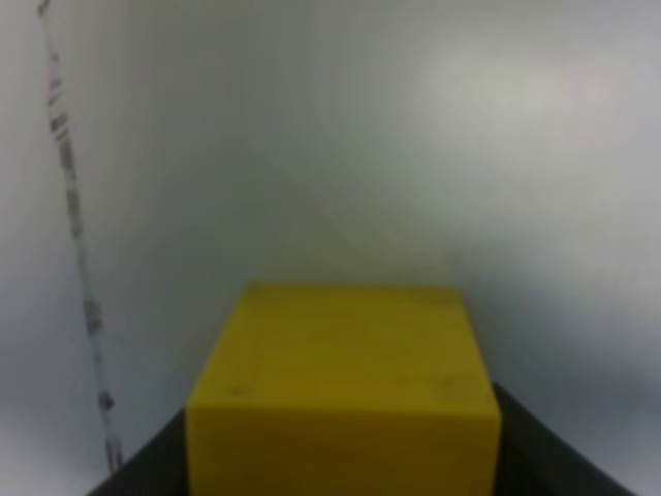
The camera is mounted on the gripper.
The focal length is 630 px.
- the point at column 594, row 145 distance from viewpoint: 114 millimeters
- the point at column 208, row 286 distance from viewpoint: 129 millimeters
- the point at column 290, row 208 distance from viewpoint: 122 millimeters
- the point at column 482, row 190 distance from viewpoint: 118 millimeters
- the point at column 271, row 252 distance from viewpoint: 126 millimeters
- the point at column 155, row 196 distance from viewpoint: 124 millimeters
